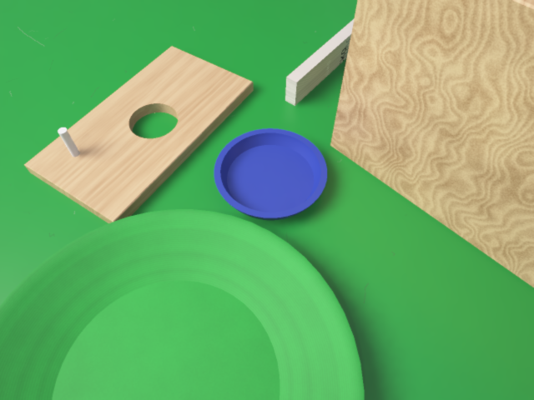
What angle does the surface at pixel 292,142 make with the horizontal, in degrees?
66 degrees.

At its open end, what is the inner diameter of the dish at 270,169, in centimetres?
6.0 centimeters.

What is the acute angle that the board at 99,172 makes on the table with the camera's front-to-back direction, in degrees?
33 degrees.

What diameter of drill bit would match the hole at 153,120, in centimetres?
3.2 centimeters.

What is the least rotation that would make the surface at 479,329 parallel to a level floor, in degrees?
0 degrees.

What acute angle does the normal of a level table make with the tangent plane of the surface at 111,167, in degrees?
90 degrees.

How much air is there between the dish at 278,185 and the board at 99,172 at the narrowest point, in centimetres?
2.1 centimeters.

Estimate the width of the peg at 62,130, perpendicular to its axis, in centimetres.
0.5 centimeters.

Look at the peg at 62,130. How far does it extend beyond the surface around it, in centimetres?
2.1 centimeters.

